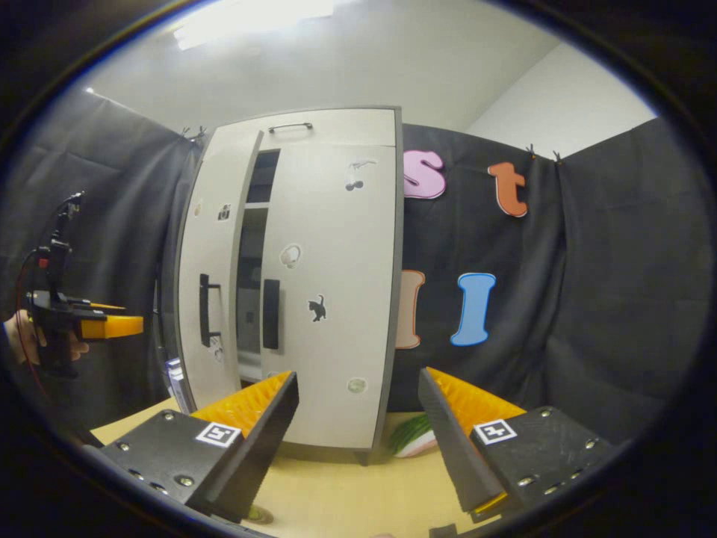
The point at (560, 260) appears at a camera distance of 75.5 cm.
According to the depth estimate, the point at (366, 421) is 42.7 cm from the camera.
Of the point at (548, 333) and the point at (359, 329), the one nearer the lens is the point at (359, 329).
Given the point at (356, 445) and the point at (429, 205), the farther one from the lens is the point at (429, 205).
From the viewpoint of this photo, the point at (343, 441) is 42.6 cm away.
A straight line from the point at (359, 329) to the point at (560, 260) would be 94.1 cm long.
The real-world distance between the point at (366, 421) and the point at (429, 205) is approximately 78.1 cm.
